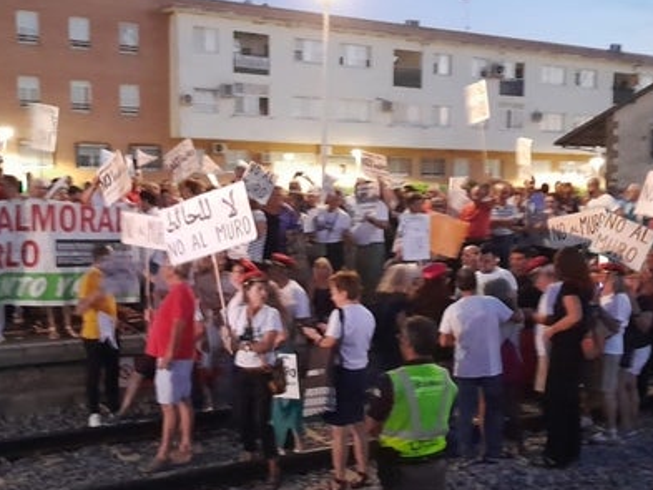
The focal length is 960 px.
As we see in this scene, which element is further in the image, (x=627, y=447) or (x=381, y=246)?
(x=381, y=246)

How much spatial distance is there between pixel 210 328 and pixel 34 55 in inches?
1357

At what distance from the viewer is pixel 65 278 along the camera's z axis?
1213 centimetres

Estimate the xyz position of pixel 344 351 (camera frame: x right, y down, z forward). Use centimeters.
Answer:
(16, 92, 832)

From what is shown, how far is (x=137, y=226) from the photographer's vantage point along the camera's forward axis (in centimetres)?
1081

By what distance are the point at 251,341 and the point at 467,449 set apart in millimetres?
2540

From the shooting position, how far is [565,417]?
9134mm

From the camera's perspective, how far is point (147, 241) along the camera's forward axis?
10.7 metres

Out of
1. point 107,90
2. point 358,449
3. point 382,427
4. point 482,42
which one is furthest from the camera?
point 482,42

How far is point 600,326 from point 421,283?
1.91 meters

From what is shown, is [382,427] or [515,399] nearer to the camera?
[382,427]

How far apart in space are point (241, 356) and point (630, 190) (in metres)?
9.91

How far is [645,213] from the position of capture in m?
12.6

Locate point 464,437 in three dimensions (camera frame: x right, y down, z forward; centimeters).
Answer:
(136, 191, 955)

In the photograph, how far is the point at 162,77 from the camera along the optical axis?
4517cm

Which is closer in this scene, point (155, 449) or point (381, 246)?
point (155, 449)

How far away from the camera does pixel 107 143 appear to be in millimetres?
43776

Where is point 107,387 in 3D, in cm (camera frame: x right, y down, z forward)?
(-246, 160, 1073)

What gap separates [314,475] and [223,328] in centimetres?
178

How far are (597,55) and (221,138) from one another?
2535 cm

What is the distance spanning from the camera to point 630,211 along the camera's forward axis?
15234mm

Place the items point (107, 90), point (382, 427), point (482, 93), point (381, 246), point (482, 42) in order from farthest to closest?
point (482, 42)
point (107, 90)
point (482, 93)
point (381, 246)
point (382, 427)

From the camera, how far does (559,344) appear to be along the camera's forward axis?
29.6 feet
